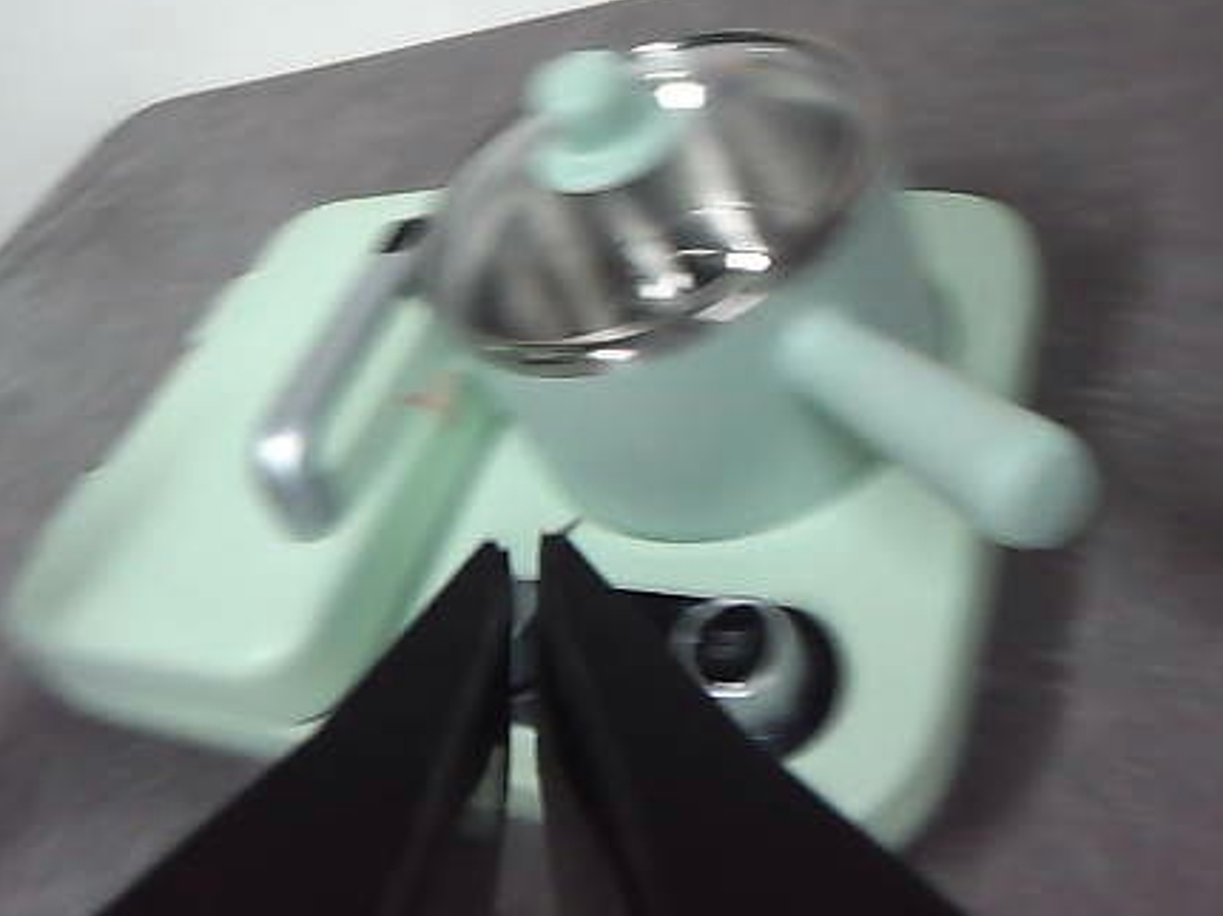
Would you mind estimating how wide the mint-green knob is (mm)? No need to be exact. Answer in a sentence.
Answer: It's about 37 millimeters across.
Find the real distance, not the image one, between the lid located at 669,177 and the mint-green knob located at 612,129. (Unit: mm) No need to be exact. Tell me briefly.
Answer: Best guess: 25 millimeters.
